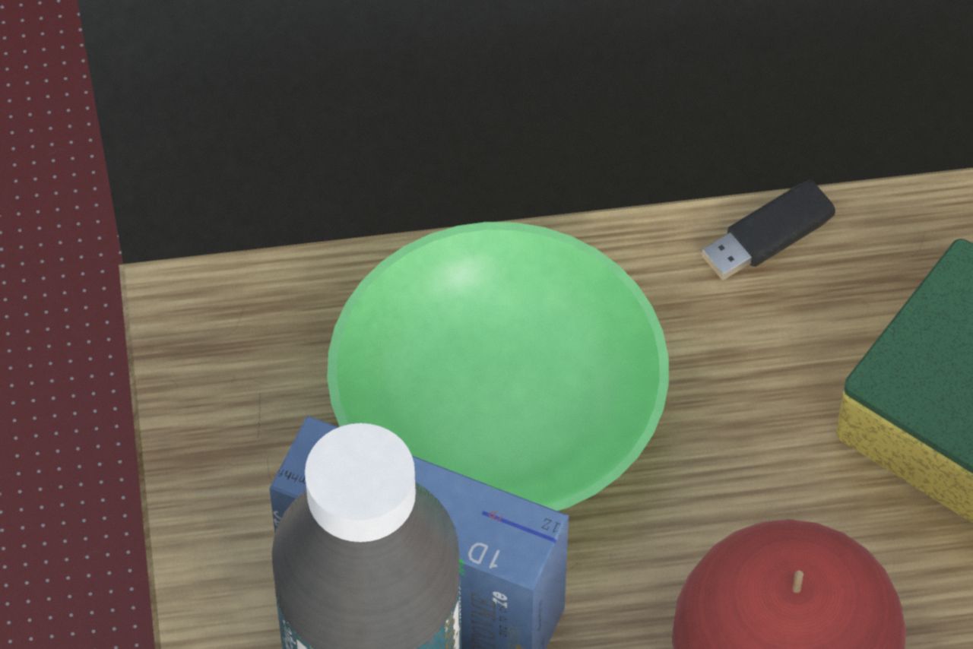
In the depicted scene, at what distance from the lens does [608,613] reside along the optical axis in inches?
44.94

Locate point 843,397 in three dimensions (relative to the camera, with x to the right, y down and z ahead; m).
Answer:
(0.115, 0.023, 1.149)

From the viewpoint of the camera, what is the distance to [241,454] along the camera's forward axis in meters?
1.170

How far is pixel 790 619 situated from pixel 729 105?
18.20 inches

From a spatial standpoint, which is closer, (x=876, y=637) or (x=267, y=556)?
(x=876, y=637)

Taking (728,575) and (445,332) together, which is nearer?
(728,575)

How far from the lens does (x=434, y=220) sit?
5.061 feet

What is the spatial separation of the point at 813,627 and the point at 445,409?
16.6 centimetres

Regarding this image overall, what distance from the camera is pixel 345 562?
994 millimetres

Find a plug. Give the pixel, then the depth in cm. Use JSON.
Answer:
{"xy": [770, 229], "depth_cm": 120.3}

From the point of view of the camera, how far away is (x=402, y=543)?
99.5 centimetres

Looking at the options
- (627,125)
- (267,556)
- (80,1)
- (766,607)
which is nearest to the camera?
(766,607)

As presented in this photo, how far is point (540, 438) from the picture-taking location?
3.833ft

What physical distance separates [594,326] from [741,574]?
0.134m

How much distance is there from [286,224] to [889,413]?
17.85 inches

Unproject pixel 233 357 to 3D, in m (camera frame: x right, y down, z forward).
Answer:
(-0.084, 0.011, 1.188)

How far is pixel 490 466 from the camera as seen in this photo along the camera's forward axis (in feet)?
3.817

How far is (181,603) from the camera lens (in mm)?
1144
